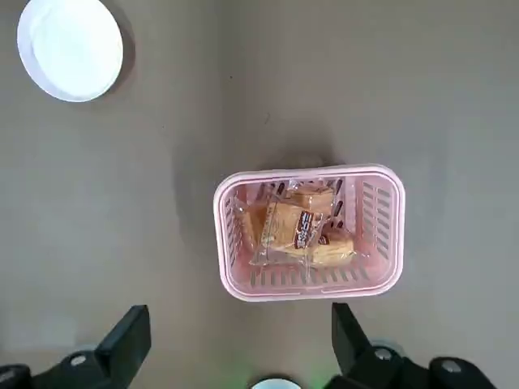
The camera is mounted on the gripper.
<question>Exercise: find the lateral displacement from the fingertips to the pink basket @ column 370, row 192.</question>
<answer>right by 7.6 inches</answer>
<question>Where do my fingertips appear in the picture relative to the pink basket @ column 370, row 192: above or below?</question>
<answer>below</answer>
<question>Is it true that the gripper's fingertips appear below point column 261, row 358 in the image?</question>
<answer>no</answer>
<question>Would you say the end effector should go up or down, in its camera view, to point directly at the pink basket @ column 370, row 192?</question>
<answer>up</answer>
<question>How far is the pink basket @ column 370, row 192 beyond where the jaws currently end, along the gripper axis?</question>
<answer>14.9 inches</answer>
